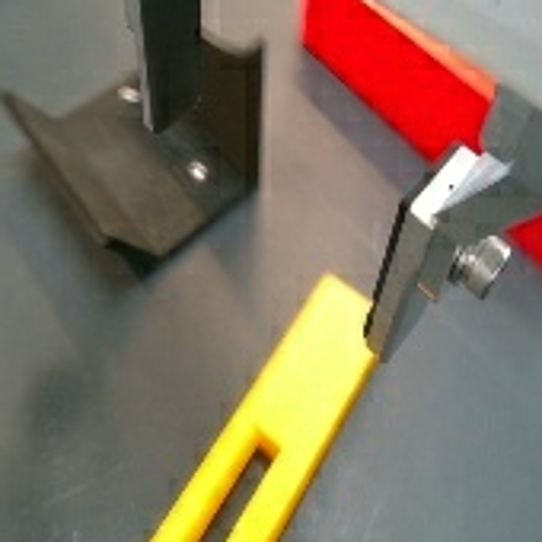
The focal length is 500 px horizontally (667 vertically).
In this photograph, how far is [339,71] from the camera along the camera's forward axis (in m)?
0.370

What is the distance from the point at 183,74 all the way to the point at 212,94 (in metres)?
0.143

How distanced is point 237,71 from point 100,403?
0.490 feet

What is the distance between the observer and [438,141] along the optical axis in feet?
1.052

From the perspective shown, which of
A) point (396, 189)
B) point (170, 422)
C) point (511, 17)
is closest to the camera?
point (511, 17)

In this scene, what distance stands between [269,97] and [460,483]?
22.8cm

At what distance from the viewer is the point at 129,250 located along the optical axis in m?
0.282

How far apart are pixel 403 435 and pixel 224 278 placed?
0.362 ft

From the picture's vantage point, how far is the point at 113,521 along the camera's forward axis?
20.6 centimetres

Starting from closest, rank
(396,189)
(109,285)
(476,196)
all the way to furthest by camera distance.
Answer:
(476,196) → (109,285) → (396,189)

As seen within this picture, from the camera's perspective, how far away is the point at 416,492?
222 mm

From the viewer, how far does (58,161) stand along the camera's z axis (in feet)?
0.869

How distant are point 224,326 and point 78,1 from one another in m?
0.281

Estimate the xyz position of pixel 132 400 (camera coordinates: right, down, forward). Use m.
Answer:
(-0.067, 0.047, 0.235)

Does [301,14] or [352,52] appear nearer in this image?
[352,52]

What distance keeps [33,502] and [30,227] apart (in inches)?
5.09

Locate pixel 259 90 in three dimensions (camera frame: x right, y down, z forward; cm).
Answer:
(-0.6, -7.3, 27.3)

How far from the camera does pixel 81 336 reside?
0.251 meters

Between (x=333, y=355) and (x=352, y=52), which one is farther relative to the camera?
(x=352, y=52)

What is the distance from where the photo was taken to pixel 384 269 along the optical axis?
4.91 inches

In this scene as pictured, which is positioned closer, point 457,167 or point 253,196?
point 457,167

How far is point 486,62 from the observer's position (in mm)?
67

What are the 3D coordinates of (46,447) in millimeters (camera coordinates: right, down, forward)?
(-104, 61, 220)
